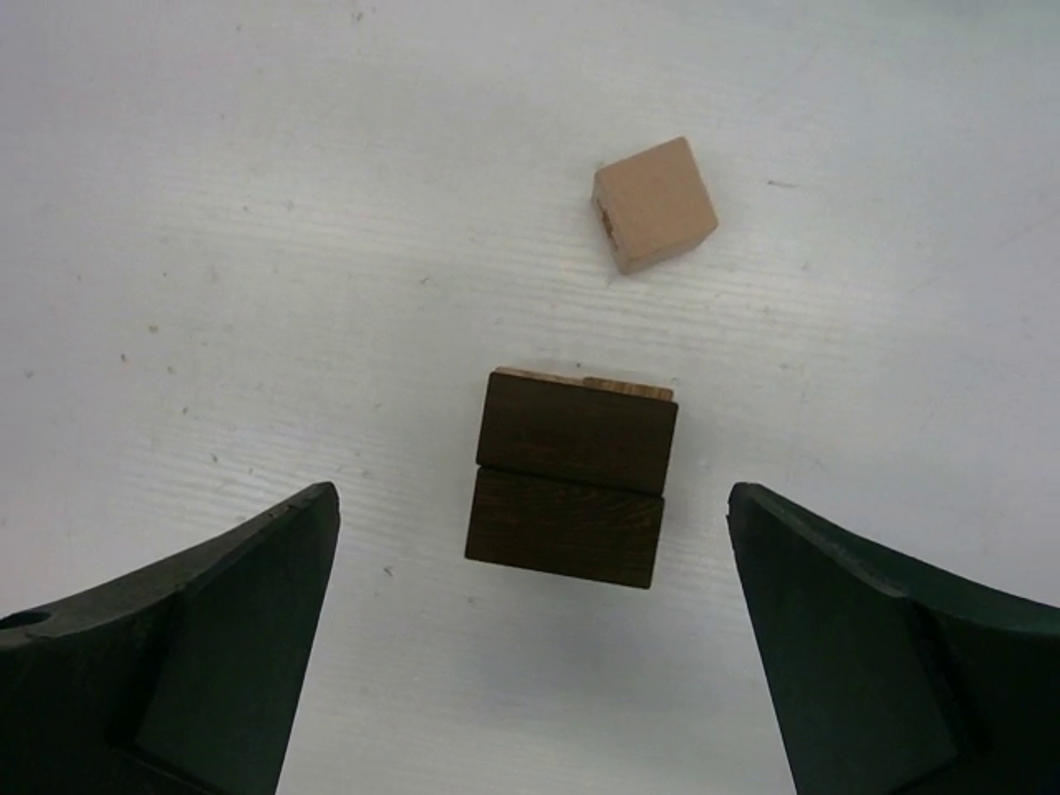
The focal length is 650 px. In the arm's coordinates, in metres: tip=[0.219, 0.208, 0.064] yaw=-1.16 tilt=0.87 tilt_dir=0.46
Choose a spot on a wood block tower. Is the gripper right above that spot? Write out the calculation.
Wood block tower: at (568, 481)
Spot straight below the gripper: (548, 464)
Error right in the picture ≈ 0.006 m
Error up in the picture ≈ -0.005 m
Picture right, in the arm's axes = (cos(yaw), sin(yaw)) = (cos(-1.16), sin(-1.16)) = (0.399, -0.917)
Picture up, in the arm's axes = (-sin(yaw), cos(yaw)) = (0.917, 0.399)
Move = error right · picture right + error up · picture up = 0.006 · (0.399, -0.917) + (-0.005) · (0.917, 0.399) = (-0.002, -0.007) m
Goal = tip + move = (0.219, 0.208) + (-0.002, -0.007) = (0.217, 0.201) m
Distance to move = √((-0.002)² + (-0.007)²) = 0.007 m
Lined up (within 0.02 m)? 0.007 < 0.02, so yes
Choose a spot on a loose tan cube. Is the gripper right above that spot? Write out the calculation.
Loose tan cube: at (656, 202)
Spot straight below the gripper: (548, 464)
Error right in the picture ≈ 0.033 m
Error up in the picture ≈ 0.080 m
Picture right, in the arm's axes = (cos(yaw), sin(yaw)) = (cos(-1.16), sin(-1.16)) = (0.399, -0.917)
Picture up, in the arm's axes = (-sin(yaw), cos(yaw)) = (0.917, 0.399)
Move = error right · picture right + error up · picture up = 0.033 · (0.399, -0.917) + 0.080 · (0.917, 0.399) = (0.087, 0.002) m
Goal = tip + move = (0.219, 0.208) + (0.087, 0.002) = (0.306, 0.210) m
Distance to move = √(0.087² + 0.002²) = 0.087 m
Lined up (within 0.02 m)? 0.087 ≥ 0.02, so no
